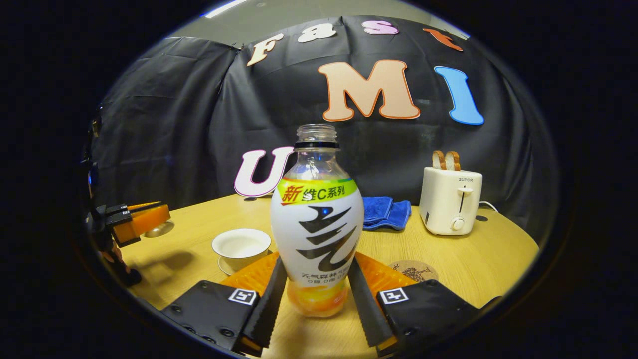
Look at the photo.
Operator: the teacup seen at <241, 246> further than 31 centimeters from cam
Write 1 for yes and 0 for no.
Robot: 0
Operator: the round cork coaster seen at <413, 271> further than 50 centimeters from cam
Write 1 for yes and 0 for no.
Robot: 0
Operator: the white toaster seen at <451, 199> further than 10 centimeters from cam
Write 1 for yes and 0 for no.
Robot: 1
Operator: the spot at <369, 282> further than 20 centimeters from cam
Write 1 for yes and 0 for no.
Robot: 0
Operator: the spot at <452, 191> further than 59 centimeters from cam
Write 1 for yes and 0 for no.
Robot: 0
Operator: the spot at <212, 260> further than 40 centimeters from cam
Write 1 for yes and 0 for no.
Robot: 0
